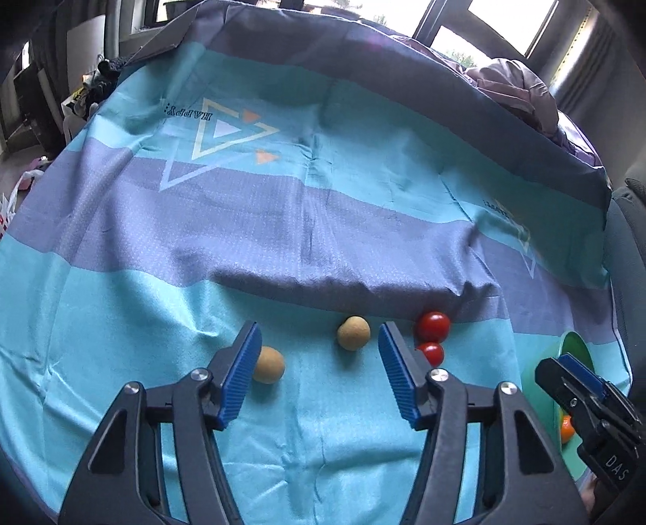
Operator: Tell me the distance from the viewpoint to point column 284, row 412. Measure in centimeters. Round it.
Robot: Approx. 15 cm
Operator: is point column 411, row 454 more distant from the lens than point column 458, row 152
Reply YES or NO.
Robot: NO
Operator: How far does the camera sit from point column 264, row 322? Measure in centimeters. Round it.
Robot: Approx. 17 cm
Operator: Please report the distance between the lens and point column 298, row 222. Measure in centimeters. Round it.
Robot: Approx. 23 cm
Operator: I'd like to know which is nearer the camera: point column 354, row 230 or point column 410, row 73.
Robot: Point column 354, row 230
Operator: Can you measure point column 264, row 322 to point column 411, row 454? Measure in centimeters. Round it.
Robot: Approx. 16 cm
